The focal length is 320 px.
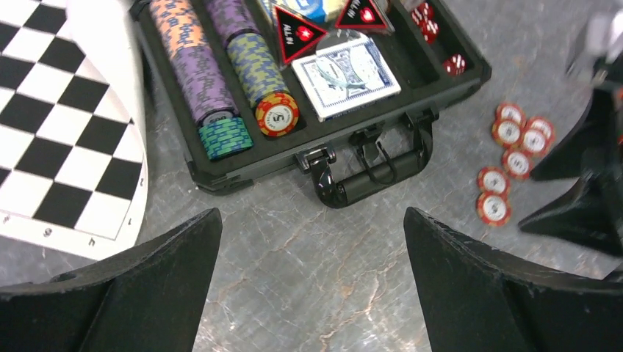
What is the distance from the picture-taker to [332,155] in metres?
0.289

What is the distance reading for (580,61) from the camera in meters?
0.189

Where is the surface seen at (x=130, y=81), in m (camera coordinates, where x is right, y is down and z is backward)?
(-0.171, -0.089, -0.290)

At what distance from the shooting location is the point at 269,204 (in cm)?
31.5

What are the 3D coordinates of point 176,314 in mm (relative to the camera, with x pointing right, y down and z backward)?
(-44, 44, -100)

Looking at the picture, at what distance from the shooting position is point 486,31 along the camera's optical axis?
0.440m

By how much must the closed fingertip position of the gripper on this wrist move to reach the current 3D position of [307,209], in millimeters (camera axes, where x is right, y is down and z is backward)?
(-7, 14, -170)

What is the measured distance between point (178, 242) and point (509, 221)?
1.176 feet

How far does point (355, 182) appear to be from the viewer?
311mm

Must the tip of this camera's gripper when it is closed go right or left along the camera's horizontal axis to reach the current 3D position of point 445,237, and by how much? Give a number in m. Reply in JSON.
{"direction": "right", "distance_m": 0.044}

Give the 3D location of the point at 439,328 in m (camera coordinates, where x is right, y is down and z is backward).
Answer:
(0.042, 0.052, -0.108)

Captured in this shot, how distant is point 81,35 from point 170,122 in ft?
0.357

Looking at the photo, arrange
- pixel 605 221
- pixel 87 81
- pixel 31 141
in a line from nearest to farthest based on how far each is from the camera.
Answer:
1. pixel 605 221
2. pixel 31 141
3. pixel 87 81

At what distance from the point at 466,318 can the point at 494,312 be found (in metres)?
0.016

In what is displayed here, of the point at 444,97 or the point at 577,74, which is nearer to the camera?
the point at 577,74

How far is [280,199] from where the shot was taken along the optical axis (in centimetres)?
31.9

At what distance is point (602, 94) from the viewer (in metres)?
0.241

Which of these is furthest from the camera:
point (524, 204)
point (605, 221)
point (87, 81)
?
point (524, 204)

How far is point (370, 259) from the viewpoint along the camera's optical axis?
0.312 m

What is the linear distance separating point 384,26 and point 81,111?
32.0cm

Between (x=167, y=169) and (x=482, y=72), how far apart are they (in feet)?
1.136

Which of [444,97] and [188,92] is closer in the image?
[188,92]

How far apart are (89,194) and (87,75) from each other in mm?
132

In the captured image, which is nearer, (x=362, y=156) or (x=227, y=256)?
(x=227, y=256)

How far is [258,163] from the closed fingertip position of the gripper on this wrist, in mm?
135

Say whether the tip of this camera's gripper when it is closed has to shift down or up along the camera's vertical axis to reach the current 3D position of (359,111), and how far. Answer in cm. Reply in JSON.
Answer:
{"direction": "up", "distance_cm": 8.2}

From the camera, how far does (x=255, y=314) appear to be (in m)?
0.281
